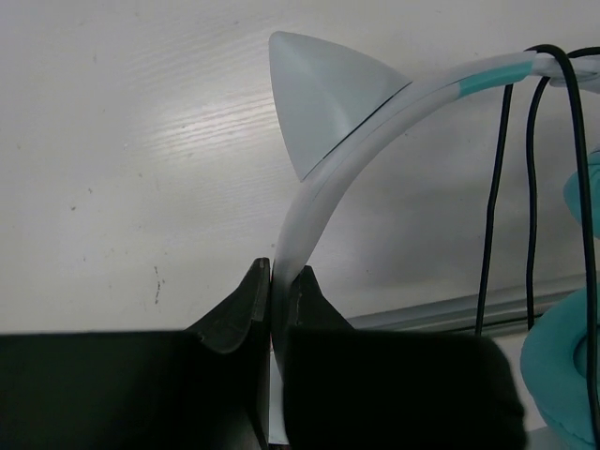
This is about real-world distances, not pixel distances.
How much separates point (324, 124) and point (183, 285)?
27.4cm

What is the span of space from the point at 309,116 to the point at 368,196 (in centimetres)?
19.5

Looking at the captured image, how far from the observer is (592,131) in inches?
10.68

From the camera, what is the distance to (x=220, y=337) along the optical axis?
73 mm

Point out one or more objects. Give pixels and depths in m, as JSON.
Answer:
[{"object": "headband", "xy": [309, 197], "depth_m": 0.114}]

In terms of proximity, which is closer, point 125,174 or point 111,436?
point 111,436

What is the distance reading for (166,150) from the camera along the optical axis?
307mm

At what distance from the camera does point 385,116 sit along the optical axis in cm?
10.7

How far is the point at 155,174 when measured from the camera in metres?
0.315

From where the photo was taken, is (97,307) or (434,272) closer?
(434,272)

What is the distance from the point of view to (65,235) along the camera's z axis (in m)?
0.341

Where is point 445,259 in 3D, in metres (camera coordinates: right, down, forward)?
(0.124, 0.026, 0.313)

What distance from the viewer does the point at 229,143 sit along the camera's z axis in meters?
0.301

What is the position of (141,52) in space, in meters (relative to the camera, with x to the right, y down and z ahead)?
(-0.125, -0.138, 0.286)

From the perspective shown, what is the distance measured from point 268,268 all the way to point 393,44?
0.712ft

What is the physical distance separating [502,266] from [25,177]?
1.394ft

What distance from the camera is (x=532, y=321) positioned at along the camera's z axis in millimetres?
321

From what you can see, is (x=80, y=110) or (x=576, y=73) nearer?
(x=576, y=73)
